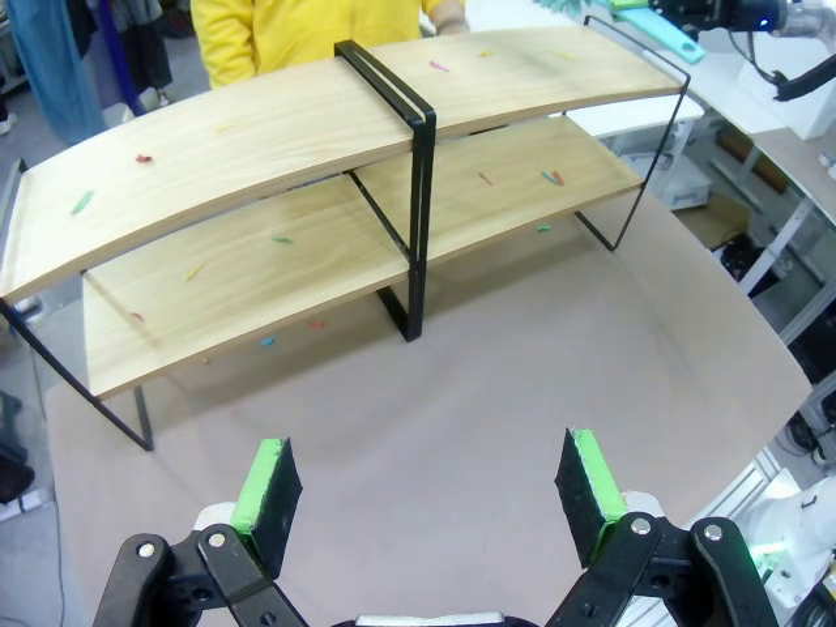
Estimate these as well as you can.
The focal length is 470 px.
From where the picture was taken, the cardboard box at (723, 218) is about 1948 mm away.
